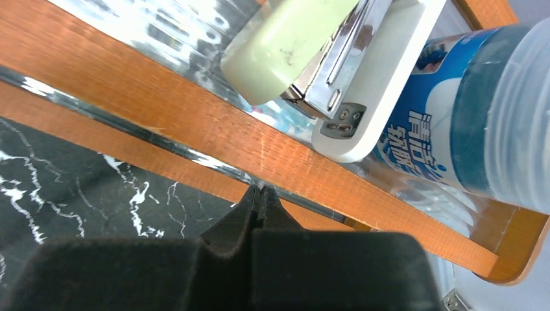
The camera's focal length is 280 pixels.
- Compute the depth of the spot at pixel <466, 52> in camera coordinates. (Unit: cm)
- It's 9.6 centimetres away.
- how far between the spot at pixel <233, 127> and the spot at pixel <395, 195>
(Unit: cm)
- I get 9.8 centimetres.
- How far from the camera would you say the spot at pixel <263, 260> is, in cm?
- It's roughly 3.3 centimetres from the lens.
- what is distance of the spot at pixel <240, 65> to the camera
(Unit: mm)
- About 81 millimetres.
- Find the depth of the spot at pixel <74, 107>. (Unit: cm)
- About 18.7 centimetres.
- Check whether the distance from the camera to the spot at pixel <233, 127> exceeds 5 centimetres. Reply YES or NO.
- YES
